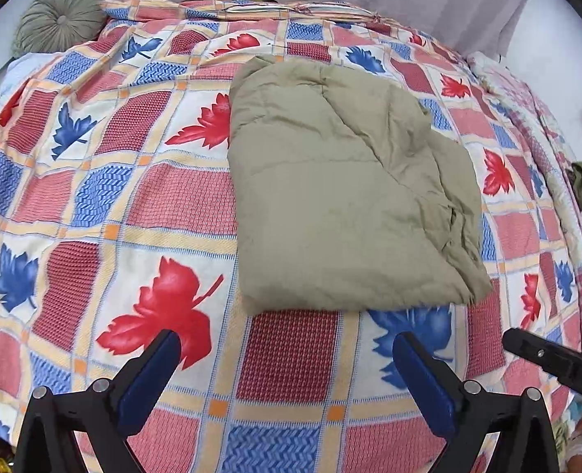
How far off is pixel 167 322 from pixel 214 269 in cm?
8.0

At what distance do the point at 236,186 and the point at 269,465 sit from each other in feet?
0.96

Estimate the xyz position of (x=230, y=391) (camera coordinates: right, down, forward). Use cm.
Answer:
(-6.2, 15.6, 21.9)

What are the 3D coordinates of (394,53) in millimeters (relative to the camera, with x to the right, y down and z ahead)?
(300, -542, 556)

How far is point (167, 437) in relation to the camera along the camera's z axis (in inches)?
7.04

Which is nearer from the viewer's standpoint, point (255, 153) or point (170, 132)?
point (255, 153)

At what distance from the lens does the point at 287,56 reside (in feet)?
1.45

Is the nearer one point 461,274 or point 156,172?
point 461,274

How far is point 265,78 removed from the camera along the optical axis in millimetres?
274

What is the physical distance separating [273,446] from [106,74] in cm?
73.1

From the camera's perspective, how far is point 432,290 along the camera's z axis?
19.8 centimetres

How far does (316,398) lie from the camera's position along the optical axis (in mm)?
227

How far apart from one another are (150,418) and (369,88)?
440 mm

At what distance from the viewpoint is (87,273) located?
24.3 cm

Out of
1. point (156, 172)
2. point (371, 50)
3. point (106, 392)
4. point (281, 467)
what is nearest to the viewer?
point (106, 392)

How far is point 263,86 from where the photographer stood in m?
0.27

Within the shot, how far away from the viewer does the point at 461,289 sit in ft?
0.66
